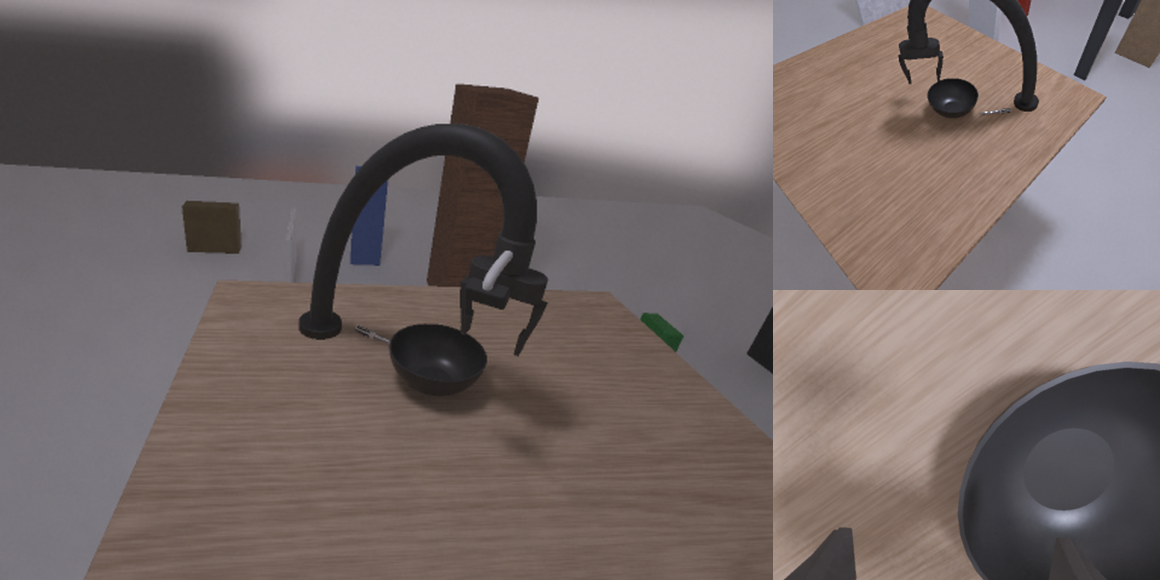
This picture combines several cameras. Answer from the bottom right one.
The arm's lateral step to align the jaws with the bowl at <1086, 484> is 10.4 cm right.
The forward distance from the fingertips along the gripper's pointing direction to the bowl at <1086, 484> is 12.9 cm.
